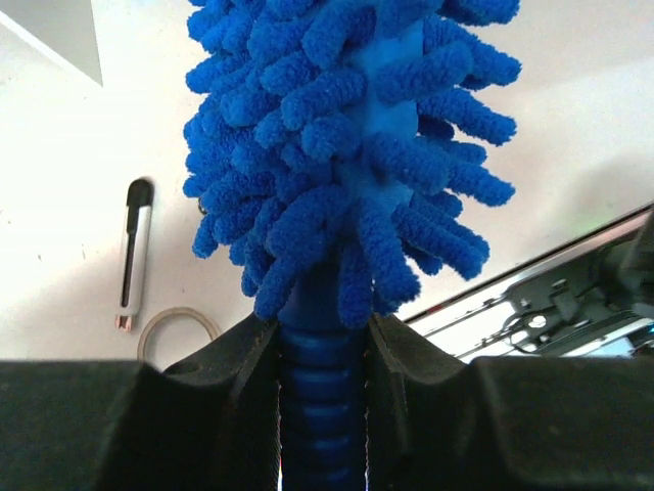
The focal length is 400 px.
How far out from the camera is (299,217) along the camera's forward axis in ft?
0.299

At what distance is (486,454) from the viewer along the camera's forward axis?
0.126 feet

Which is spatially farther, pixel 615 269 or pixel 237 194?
pixel 615 269

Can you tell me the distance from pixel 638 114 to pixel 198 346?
1.600ft

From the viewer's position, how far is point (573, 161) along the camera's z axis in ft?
1.254

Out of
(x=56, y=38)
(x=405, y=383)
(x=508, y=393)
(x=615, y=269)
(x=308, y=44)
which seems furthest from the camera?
(x=56, y=38)

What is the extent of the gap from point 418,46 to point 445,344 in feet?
1.086

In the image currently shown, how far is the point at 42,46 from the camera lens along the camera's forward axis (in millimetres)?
399

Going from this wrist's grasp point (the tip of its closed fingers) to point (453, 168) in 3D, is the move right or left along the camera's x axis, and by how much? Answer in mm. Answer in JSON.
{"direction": "right", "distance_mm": 34}

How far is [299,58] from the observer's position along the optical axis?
0.088 m

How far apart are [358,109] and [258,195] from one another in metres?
0.034

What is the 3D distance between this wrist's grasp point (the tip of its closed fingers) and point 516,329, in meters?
0.286

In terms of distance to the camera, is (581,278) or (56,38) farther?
(56,38)

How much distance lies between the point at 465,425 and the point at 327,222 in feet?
0.189

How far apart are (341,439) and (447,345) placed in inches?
11.59

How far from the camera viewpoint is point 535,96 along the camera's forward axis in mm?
397

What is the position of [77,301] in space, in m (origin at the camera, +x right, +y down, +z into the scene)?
(-0.278, 0.062, 0.442)

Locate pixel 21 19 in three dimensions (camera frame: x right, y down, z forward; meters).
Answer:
(-0.288, -0.212, 0.376)

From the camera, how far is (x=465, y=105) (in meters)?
0.097

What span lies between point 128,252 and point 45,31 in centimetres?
23.7

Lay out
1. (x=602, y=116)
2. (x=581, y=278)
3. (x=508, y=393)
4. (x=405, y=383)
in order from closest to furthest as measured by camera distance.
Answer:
(x=508, y=393)
(x=405, y=383)
(x=581, y=278)
(x=602, y=116)

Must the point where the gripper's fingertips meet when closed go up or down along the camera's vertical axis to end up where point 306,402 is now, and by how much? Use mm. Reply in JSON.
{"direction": "down", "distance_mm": 24}

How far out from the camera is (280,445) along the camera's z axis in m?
0.114

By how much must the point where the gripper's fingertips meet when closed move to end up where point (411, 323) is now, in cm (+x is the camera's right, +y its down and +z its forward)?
(8.2, 5.7, 23.5)

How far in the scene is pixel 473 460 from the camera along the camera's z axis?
4.2 centimetres

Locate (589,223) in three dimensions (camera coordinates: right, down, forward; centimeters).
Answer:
(24.5, -2.0, 37.3)
